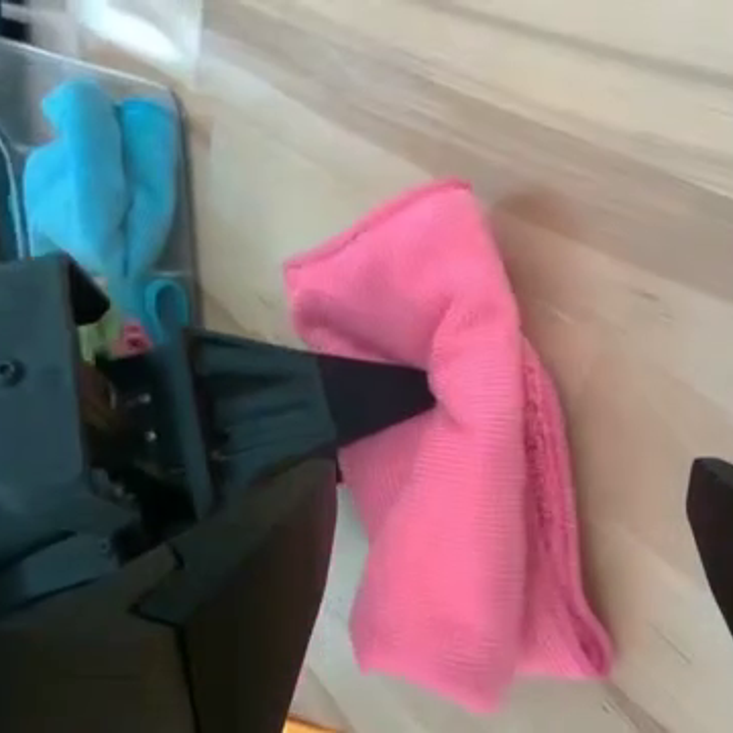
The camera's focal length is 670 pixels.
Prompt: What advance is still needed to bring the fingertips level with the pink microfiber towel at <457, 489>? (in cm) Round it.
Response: around 7 cm

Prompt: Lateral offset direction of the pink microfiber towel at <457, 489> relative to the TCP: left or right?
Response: left

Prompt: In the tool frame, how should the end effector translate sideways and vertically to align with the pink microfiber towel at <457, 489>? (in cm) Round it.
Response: 1 cm left, then 4 cm down

